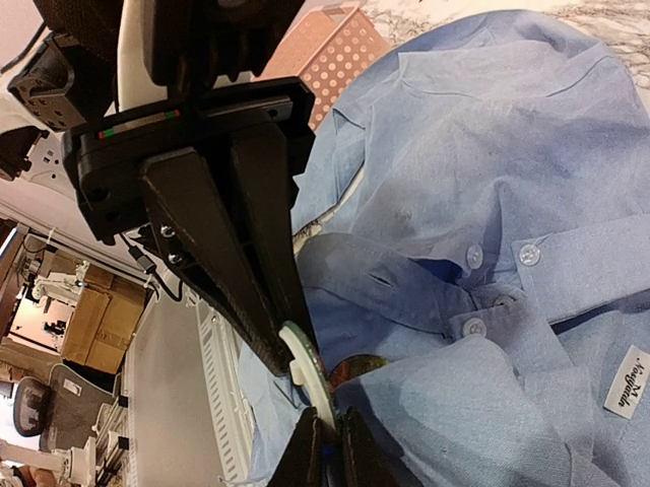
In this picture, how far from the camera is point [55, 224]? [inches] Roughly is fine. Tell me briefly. Roughly 24 inches.
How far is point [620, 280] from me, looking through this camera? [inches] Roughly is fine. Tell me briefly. Maybe 5 inches.
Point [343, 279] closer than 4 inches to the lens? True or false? False.
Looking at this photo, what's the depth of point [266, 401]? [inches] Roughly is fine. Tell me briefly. 12 inches or so.
